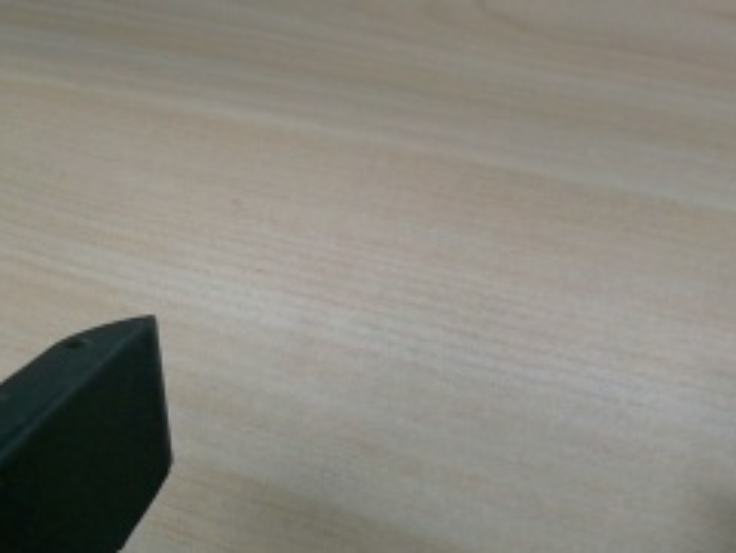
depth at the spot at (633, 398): 151 millimeters
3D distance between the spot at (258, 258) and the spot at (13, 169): 98 millimeters
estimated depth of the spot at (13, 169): 227 millimeters
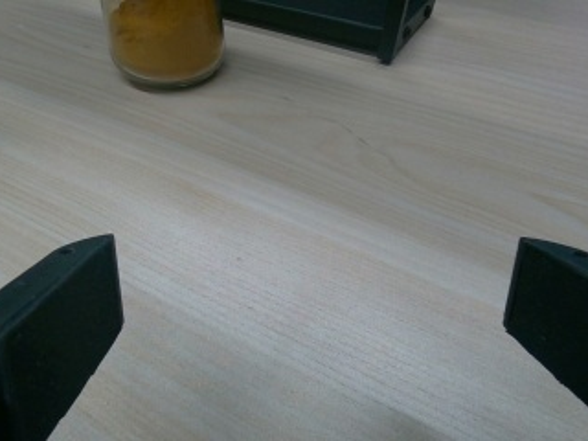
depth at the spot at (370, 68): 297 millimeters
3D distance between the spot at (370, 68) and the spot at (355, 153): 106 millimeters
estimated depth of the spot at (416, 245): 181 millimeters
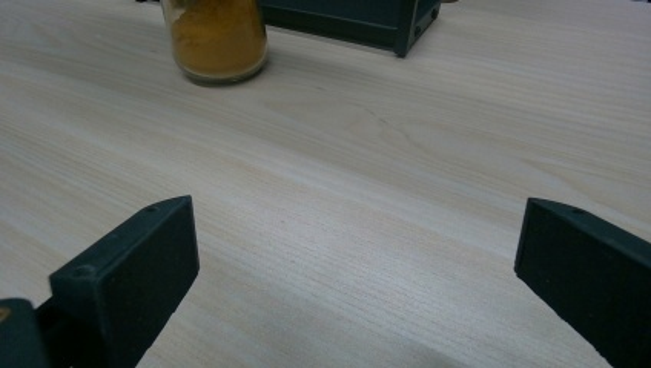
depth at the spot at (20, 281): 146 millimeters
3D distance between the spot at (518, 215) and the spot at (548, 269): 105 millimeters
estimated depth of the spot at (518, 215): 176 millimeters
